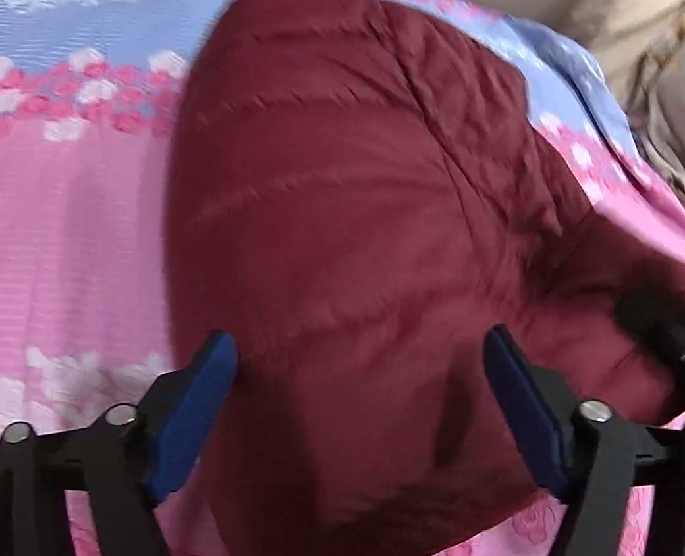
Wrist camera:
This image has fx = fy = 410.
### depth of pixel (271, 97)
16.6 cm

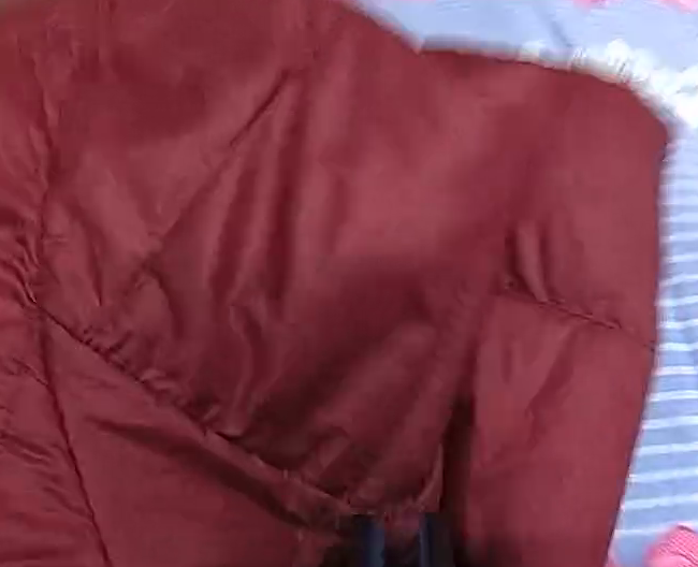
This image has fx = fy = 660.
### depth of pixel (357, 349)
12.7 cm

